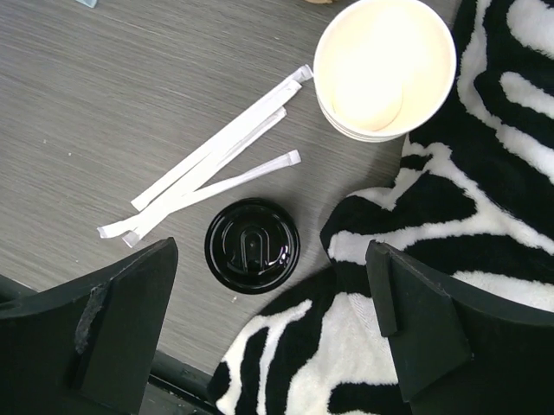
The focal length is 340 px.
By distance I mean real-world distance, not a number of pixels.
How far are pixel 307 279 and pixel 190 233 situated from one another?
139 millimetres

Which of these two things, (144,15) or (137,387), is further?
(144,15)

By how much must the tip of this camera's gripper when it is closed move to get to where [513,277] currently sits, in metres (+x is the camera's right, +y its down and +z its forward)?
(0.139, 0.023, 0.045)

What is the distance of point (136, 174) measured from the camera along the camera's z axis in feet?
1.242

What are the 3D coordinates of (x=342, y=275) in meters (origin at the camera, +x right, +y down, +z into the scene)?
(0.051, 0.054, 0.270)

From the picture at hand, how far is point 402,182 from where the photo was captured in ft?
0.972

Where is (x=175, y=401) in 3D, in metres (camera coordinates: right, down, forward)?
(-0.121, 0.229, 0.395)

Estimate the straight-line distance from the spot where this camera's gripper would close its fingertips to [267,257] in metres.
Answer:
0.186

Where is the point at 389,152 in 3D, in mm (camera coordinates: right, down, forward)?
(113, -55, 342)

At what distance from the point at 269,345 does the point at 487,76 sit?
0.300 meters

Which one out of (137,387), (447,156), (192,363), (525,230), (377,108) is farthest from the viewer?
(192,363)

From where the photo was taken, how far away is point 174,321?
387mm

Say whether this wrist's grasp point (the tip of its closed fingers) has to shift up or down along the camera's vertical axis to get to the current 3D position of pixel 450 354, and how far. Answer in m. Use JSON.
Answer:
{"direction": "down", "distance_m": 0.018}

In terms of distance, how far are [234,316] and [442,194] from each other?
25.7cm

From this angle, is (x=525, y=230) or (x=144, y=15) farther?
(x=144, y=15)

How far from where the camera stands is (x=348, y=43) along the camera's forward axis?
0.240 metres

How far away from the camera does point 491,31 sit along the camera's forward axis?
0.887ft

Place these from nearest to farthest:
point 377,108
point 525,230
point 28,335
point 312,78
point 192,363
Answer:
point 28,335 → point 525,230 → point 377,108 → point 312,78 → point 192,363

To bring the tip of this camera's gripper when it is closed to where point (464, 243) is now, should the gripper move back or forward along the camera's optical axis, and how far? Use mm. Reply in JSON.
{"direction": "forward", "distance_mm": 60}

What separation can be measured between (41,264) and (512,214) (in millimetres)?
475

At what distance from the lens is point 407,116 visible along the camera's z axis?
25.7 cm

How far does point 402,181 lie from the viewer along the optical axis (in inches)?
11.73

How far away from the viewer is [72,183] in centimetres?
39.0

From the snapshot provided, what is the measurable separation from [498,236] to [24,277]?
491 millimetres

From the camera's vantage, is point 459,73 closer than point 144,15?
Yes

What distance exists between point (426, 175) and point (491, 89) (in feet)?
0.270

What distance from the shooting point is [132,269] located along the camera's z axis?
10.5 centimetres
